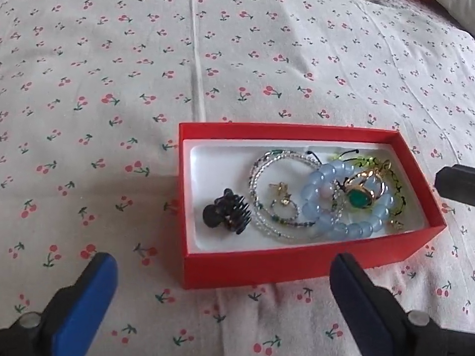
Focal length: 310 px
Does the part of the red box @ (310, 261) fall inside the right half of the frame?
yes
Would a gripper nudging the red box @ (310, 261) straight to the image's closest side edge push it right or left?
right
